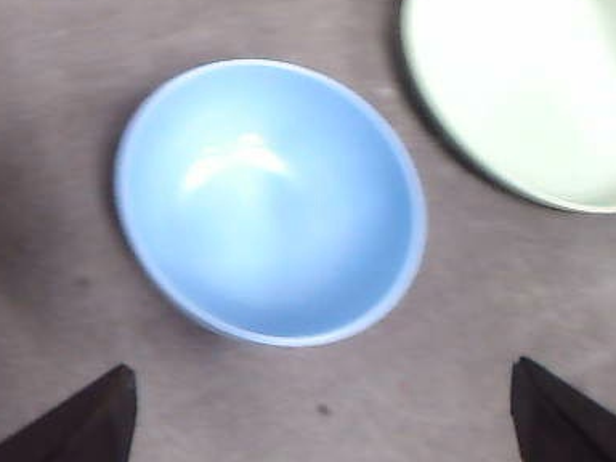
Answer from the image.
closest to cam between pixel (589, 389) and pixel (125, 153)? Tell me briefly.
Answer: I'd say pixel (125, 153).
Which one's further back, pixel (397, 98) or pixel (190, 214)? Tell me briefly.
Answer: It would be pixel (397, 98).
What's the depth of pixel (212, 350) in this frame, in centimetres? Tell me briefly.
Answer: 34.0 centimetres, roughly.
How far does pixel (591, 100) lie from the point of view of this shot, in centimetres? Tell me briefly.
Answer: About 47.3 centimetres from the camera.
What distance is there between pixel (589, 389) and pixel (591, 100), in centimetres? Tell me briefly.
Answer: I'd say 19.2 centimetres.
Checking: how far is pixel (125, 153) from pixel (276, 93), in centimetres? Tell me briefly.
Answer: Looks like 8.6 centimetres.
